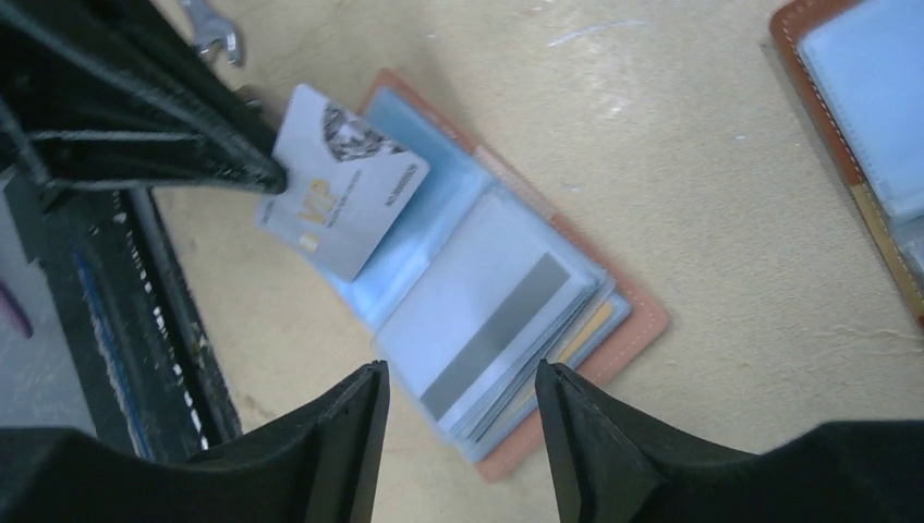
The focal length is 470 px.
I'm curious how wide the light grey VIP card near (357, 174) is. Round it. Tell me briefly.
In reality, the light grey VIP card near (357, 174) is 5 centimeters wide.
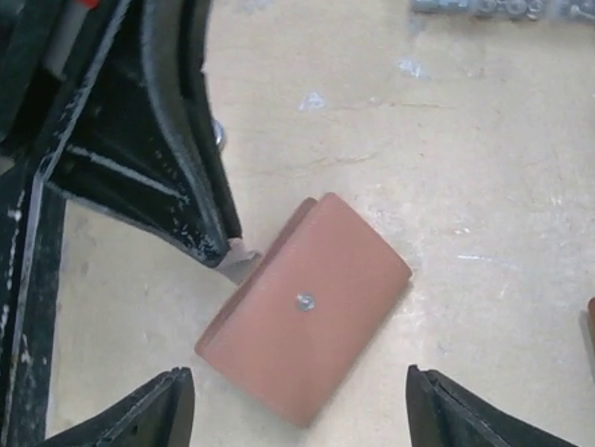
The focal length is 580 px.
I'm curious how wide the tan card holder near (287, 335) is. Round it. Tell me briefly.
In reality, the tan card holder near (287, 335) is 7 centimeters wide.
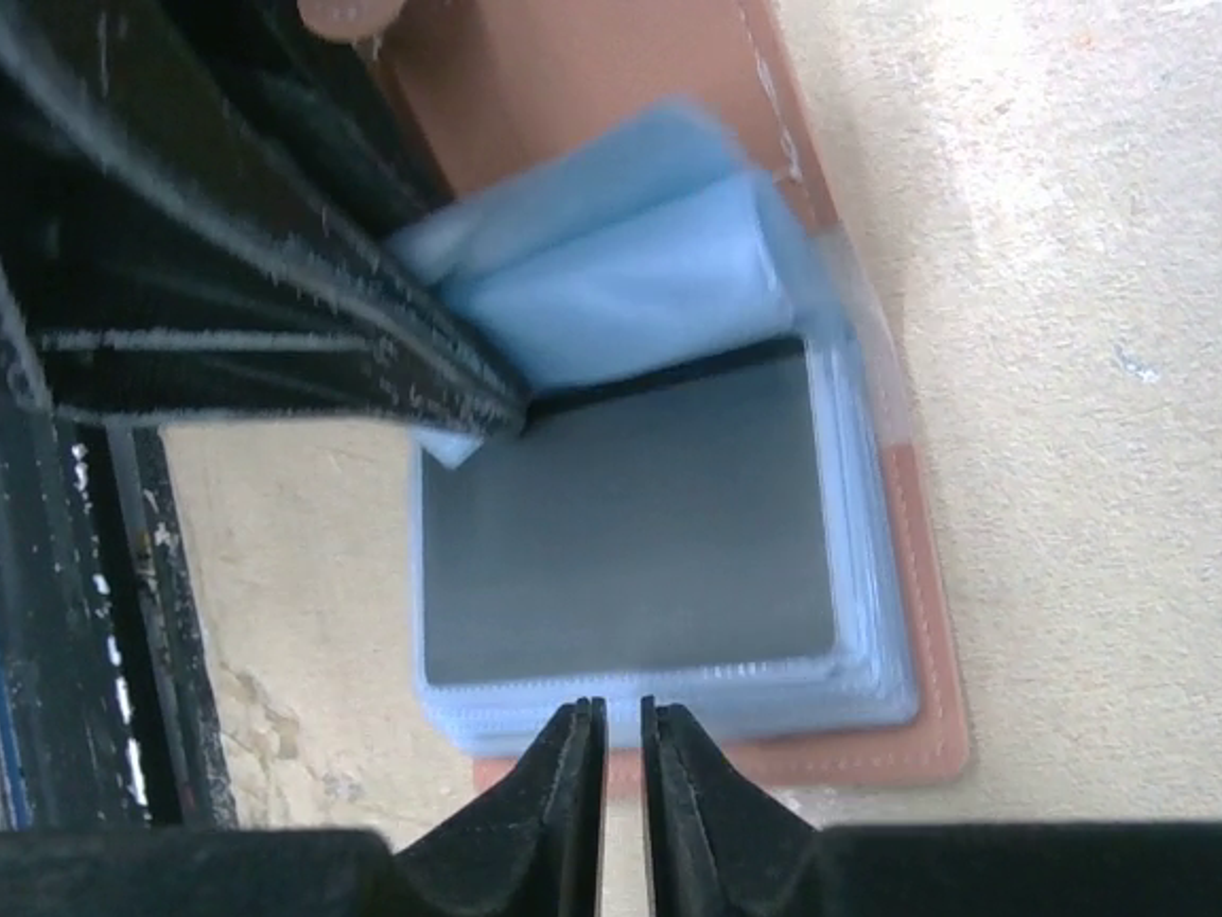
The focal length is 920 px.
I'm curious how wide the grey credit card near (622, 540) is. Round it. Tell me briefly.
In reality, the grey credit card near (622, 540) is 5 centimeters wide.
